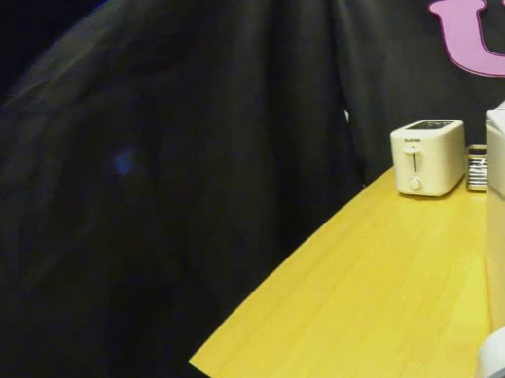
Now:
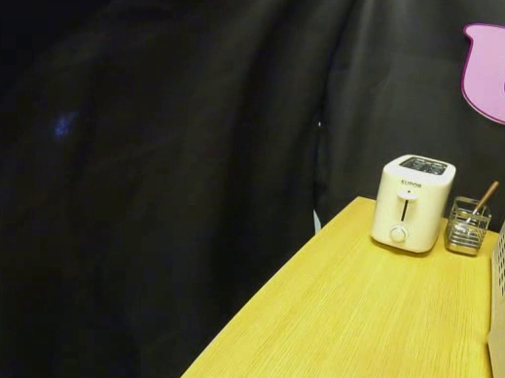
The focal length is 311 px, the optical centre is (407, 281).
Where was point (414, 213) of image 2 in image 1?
[423, 163]
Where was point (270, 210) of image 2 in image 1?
[321, 190]
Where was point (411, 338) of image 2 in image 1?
[419, 259]
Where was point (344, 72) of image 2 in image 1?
[348, 68]
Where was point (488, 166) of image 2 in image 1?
hidden
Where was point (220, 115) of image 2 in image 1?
[253, 125]
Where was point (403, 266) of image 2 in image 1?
[425, 210]
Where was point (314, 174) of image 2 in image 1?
[354, 155]
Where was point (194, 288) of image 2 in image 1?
[264, 257]
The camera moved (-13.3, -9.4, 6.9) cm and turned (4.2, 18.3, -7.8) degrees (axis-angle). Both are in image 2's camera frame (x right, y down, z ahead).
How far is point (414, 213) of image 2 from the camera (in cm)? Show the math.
In image 1: (423, 163)
Lens distortion: too large to triangulate
Depth ≈ 51.4 cm
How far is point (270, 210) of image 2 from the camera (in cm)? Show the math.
In image 1: (321, 190)
Lens distortion: too large to triangulate
Depth ≈ 64.7 cm
